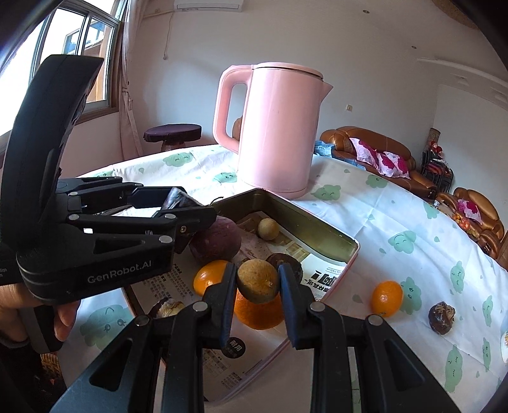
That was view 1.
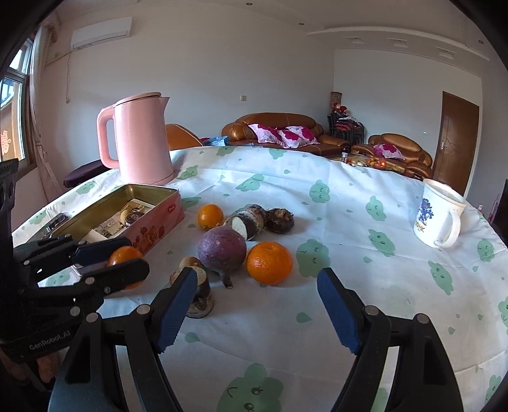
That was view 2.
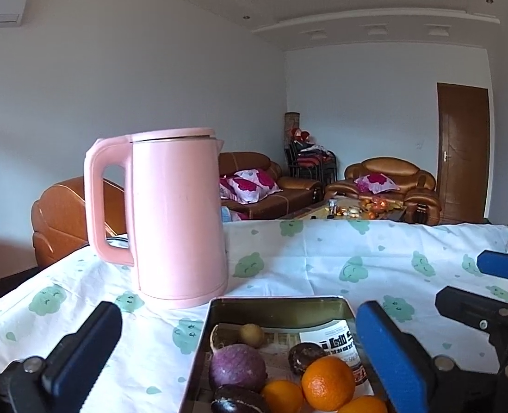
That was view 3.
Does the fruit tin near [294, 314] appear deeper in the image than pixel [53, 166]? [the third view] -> No
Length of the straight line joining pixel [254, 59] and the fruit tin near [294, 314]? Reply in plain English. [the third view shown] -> The estimated distance from the fruit tin near [294, 314] to pixel [254, 59] is 436.4 cm.
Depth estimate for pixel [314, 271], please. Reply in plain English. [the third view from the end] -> The camera sees pixel [314, 271] at a depth of 20.2 cm.
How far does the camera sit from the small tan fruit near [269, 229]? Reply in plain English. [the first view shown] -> The z-distance from the camera to the small tan fruit near [269, 229] is 22.4 cm.
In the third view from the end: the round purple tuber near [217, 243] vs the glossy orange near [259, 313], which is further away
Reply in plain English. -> Depth comparison of the round purple tuber near [217, 243] and the glossy orange near [259, 313]: the farther is the round purple tuber.
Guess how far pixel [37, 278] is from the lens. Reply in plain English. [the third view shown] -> From where the picture was taken, pixel [37, 278] is about 33.3 cm away.
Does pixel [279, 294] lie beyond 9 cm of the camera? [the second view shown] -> Yes
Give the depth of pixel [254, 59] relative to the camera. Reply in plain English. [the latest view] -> Pixel [254, 59] is at a depth of 395.1 cm.
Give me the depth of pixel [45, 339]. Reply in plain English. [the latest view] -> The distance between the lens and pixel [45, 339] is 23.6 cm.
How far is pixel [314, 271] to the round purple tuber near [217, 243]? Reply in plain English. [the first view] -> The distance from pixel [314, 271] to the round purple tuber near [217, 243] is 10.9 cm.
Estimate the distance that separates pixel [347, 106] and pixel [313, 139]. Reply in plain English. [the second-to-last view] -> A straight line from pixel [347, 106] to pixel [313, 139] would be 183.7 cm long.
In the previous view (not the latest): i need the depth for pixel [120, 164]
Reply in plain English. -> The camera sees pixel [120, 164] at a depth of 38.3 cm.
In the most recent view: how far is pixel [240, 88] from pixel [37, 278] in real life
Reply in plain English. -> Measured in 3D, the distance from pixel [37, 278] to pixel [240, 88] is 387.0 cm.
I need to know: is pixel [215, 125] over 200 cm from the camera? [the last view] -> Yes
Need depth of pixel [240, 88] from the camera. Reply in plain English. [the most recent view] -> The depth of pixel [240, 88] is 376.4 cm.
